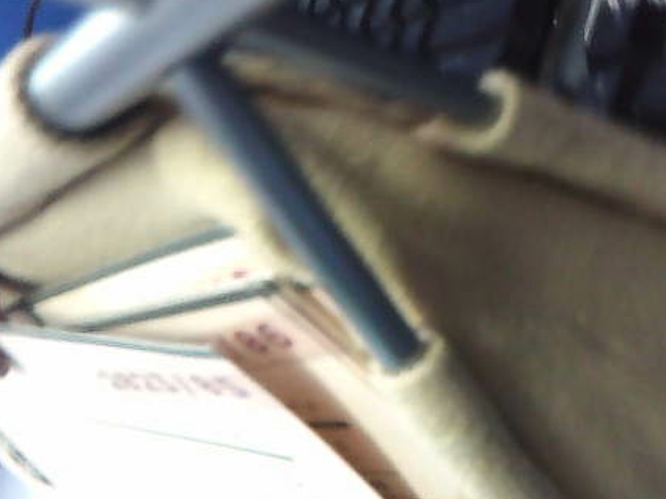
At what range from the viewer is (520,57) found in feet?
0.688

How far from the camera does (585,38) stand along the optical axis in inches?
7.60

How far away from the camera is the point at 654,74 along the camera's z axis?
16.8 cm

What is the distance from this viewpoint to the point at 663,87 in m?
0.165

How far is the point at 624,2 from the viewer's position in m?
0.187

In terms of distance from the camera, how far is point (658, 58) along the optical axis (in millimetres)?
170

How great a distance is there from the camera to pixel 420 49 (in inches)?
9.69

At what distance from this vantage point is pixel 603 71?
178mm

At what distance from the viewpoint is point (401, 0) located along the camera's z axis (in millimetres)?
266
